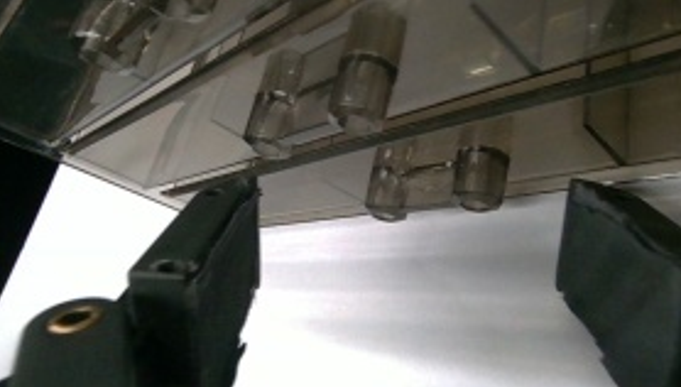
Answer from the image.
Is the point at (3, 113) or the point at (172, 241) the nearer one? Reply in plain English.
The nearer one is the point at (172, 241).
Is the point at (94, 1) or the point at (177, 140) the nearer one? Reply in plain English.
The nearer one is the point at (94, 1).
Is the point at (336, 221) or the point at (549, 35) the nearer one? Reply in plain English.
The nearer one is the point at (549, 35).
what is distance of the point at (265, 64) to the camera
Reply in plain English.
The depth is 9.7 centimeters.
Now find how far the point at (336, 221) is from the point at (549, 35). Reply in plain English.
approx 10.4 centimeters
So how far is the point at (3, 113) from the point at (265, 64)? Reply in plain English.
Around 9.7 centimeters, point to point.
